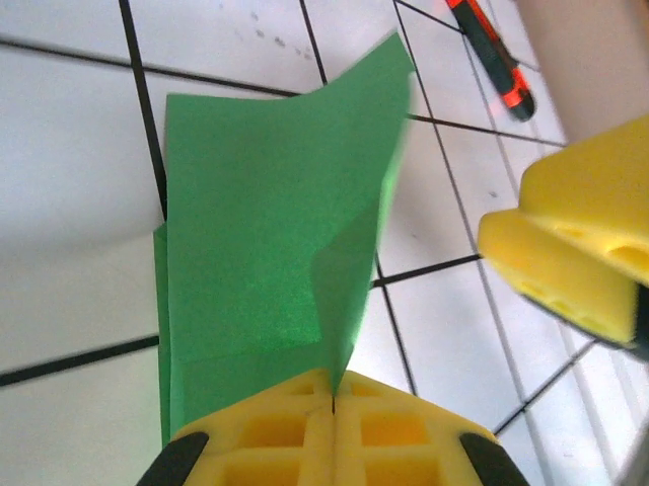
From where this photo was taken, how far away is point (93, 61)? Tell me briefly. Point (93, 61) appears at a camera distance of 5 inches.
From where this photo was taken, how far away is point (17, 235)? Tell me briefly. Point (17, 235) appears at a camera distance of 4 inches.
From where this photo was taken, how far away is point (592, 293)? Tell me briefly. Point (592, 293) appears at a camera distance of 6 inches.
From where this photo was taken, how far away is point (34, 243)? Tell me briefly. Point (34, 243) appears at a camera distance of 4 inches.
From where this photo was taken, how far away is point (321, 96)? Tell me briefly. Point (321, 96) appears at a camera distance of 6 inches.
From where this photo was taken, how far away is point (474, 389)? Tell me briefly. Point (474, 389) appears at a camera distance of 9 inches.
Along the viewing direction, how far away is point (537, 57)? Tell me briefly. The camera is separated from point (537, 57) by 21 inches.
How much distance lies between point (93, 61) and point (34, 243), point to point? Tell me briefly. The real-world distance between point (93, 61) and point (34, 243) is approximately 3 inches.
